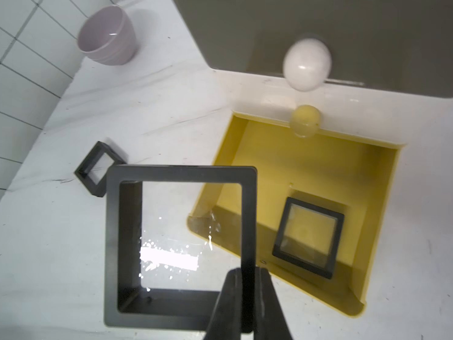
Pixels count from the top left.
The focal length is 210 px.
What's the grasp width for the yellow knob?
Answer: 0.03 metres
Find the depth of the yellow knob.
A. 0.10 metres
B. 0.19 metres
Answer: B
